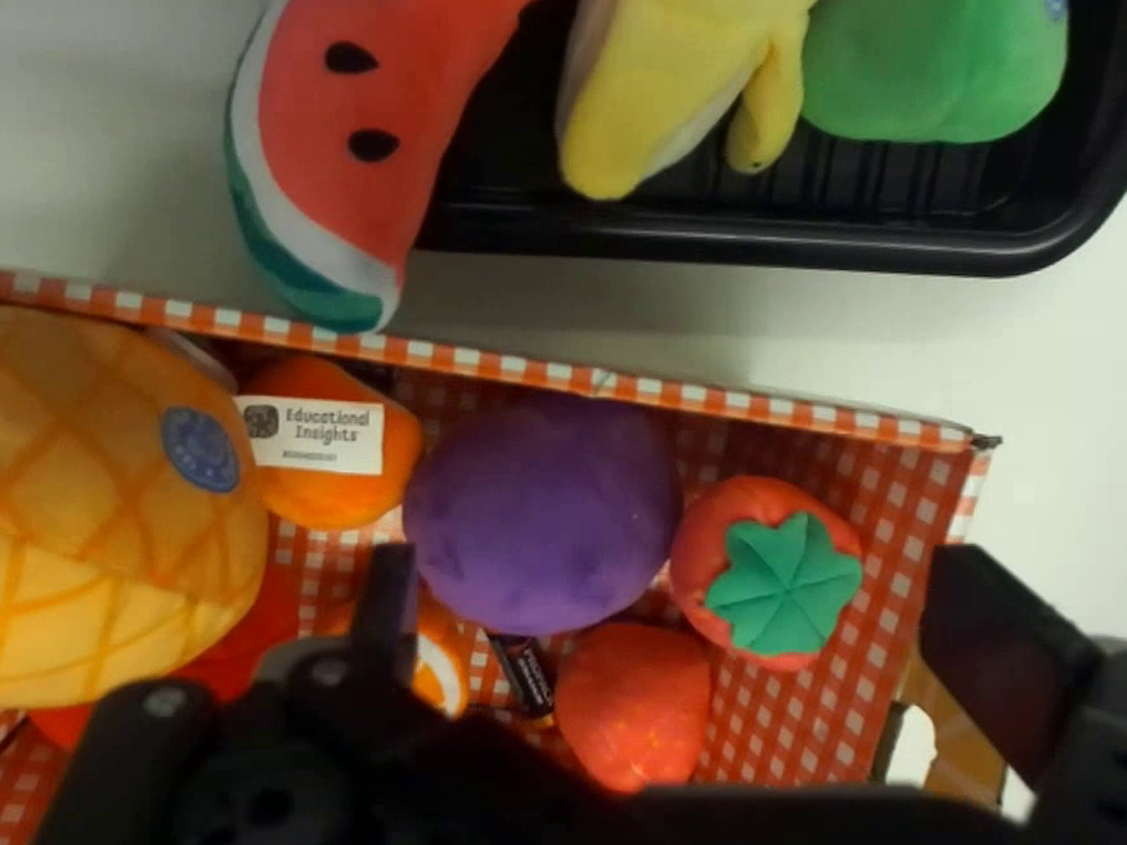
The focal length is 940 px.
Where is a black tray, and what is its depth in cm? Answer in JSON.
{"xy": [984, 208], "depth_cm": 29.4}
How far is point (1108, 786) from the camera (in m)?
0.088
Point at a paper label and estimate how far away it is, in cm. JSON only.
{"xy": [309, 434], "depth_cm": 24.5}
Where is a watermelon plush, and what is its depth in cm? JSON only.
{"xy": [367, 61], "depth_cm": 19.1}
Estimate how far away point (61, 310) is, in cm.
19.5
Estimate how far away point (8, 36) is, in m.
0.266
